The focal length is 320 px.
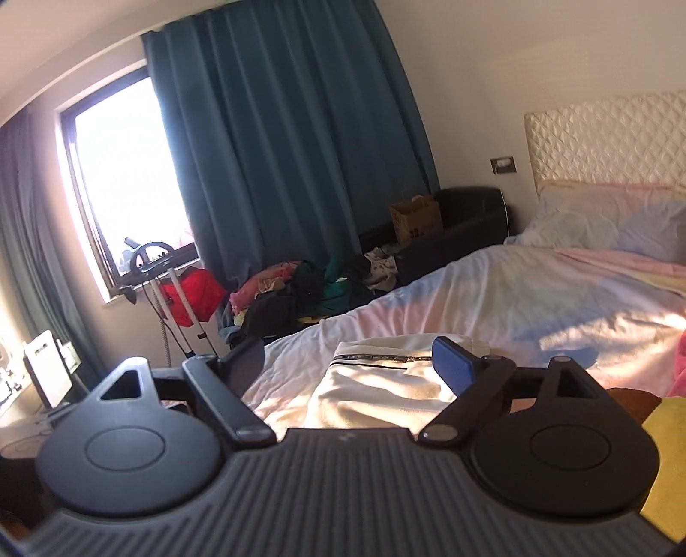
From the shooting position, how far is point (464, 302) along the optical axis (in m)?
0.790

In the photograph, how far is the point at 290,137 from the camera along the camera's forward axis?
5.527 feet

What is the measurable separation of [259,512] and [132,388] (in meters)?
0.059

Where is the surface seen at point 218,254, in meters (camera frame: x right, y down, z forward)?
(-0.734, -0.068, 1.684)

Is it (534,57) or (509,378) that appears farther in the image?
(534,57)

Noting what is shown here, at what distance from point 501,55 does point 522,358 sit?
124.6 centimetres

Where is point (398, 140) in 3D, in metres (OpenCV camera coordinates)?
(0.306, -0.781, 1.854)

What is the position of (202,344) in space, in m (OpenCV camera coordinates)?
(-0.750, 0.399, 1.469)

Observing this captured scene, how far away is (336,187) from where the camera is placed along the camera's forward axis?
5.917 ft

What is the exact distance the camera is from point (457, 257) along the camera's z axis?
4.452ft

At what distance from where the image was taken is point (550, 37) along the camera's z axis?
2.514 ft

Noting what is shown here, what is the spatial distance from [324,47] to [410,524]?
6.849ft

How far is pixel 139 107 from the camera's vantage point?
155.3cm

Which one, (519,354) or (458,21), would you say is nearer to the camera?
(519,354)

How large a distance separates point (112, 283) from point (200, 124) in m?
1.186

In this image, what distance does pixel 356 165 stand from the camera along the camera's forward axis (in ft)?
5.993

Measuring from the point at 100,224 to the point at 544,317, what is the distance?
2.369 m

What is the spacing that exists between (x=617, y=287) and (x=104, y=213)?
2.528 meters

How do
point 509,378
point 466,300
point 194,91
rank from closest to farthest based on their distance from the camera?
point 509,378, point 466,300, point 194,91

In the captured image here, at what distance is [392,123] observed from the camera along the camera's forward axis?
5.958 ft

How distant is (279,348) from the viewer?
880 millimetres

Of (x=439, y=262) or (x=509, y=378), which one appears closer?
(x=509, y=378)

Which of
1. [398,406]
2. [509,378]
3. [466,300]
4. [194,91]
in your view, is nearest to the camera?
[509,378]
